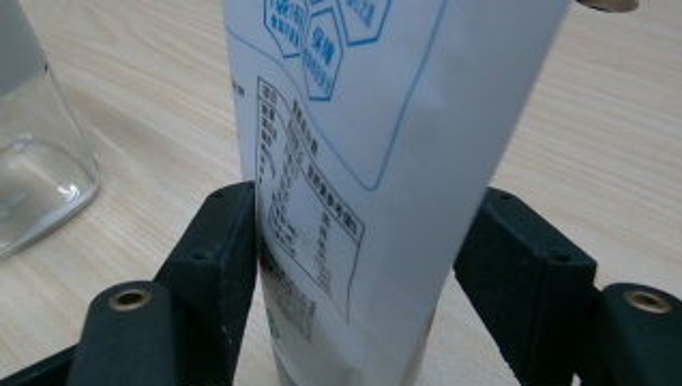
depth of the point at column 200, row 157: 0.235 m
range to the point at column 539, row 297: 0.073 m
the point at column 665, row 35 farther than the point at column 172, row 174 by: 0.112 m
camera range to the point at column 84, row 234: 0.200 m
camera depth of the point at column 99, row 202: 0.213 m
depth at the point at column 78, row 121: 0.253 m
d(the point at column 99, row 202, the point at column 200, row 157): 0.052 m
